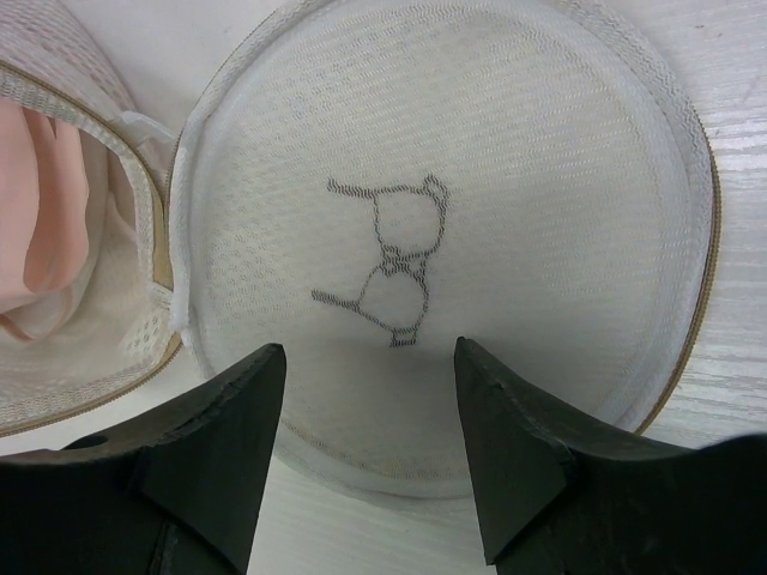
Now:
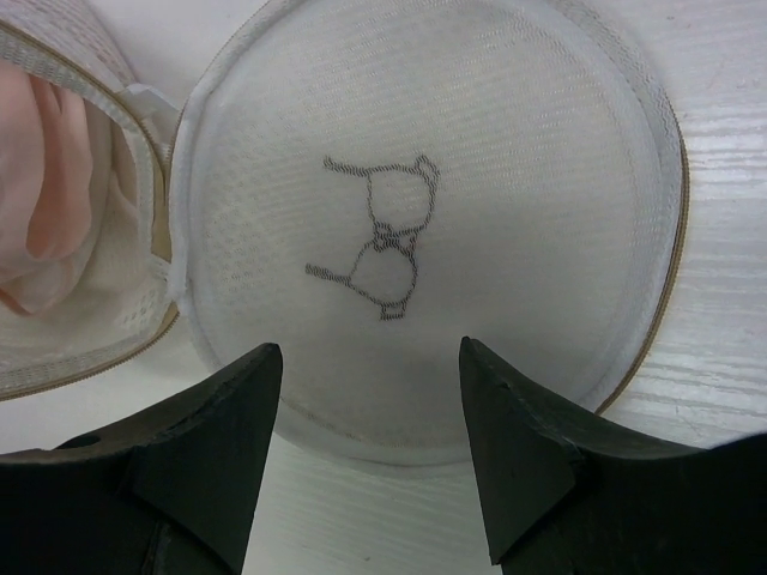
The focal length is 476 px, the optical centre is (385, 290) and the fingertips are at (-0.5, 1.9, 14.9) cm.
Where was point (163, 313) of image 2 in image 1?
[166, 341]
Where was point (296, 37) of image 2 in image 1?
[295, 57]
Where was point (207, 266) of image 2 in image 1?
[211, 293]
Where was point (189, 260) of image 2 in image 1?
[192, 288]
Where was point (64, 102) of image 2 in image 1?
[55, 128]
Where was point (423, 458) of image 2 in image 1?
[439, 490]
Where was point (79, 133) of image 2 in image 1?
[72, 159]
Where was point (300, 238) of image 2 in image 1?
[305, 264]
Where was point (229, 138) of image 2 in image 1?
[229, 162]
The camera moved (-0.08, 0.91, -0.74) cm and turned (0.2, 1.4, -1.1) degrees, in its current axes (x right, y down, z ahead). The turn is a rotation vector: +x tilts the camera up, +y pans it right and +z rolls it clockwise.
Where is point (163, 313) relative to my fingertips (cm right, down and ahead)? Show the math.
Match in image 1: (166, 341)
Lens distortion: small
Without the rotation = (166, 341) rotated by (-0.2, -1.4, 1.1) degrees = (151, 339)
Parallax in y = 339 - 313 = 26 px
Pixels from centre = 339 - 290 = 49 px
Depth = (focal length * move down - pixels from centre * move ahead) / parallax = (476 * 0.91 - 49 * (-0.74)) / 26 = (433.16 - (-36.26)) / 26 = 469.42 / 26 = 18.1 cm
Right of the camera = (x - centre x) * depth / focal length = (163 - 385) * 18.1 / 476 = -8.4 cm
Down from the camera = (y - centre y) * depth / focal length = (313 - 290) * 18.1 / 476 = 0.9 cm
From the fingertips = (right, down, depth) - fingertips = (-8.4, 0.9, 18.1) - (-0.5, 1.9, 14.9) = (-7.9, -1.0, 3.2) cm
Would the fingertips close on that exact spot? no
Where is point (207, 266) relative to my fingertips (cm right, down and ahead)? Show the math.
Match in image 1: (211, 293)
Lens distortion: small
Without the rotation = (211, 293) rotated by (-0.2, -1.4, 1.1) degrees = (198, 291)
Parallax in y = 291 - 266 = 25 px
Pixels from centre = 291 - 290 = 1 px
Depth = (focal length * move down - pixels from centre * move ahead) / parallax = (476 * 0.91 - 1 * (-0.74)) / 25 = (433.16 - (-0.74)) / 25 = 433.9 / 25 = 17.4 cm
Right of the camera = (x - centre x) * depth / focal length = (207 - 385) * 17.4 / 476 = -6.5 cm
Down from the camera = (y - centre y) * depth / focal length = (266 - 290) * 17.4 / 476 = -0.9 cm
From the fingertips = (right, down, depth) - fingertips = (-6.5, -0.9, 17.4) - (-0.5, 1.9, 14.9) = (-6.0, -2.8, 2.5) cm
Would the fingertips close on that exact spot? no
